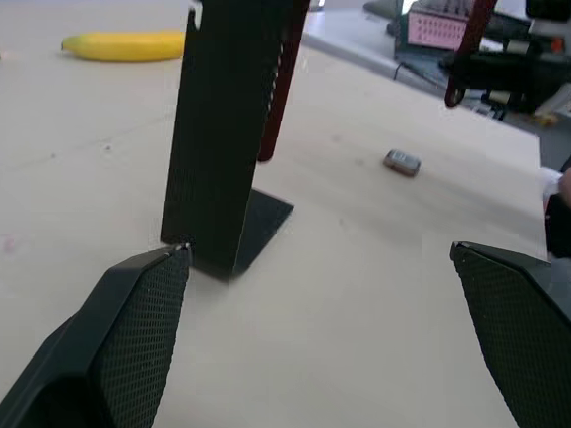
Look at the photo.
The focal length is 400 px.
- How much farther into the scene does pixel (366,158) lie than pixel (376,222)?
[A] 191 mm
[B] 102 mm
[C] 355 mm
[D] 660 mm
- B
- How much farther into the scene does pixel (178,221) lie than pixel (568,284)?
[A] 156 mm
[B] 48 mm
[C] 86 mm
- A
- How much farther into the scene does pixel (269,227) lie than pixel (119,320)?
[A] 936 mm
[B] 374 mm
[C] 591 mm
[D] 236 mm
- D
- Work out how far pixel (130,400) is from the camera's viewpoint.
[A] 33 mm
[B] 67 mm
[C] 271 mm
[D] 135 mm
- B
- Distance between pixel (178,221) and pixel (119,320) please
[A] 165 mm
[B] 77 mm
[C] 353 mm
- A
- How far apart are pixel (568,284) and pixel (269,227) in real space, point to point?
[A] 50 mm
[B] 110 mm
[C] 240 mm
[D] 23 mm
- C
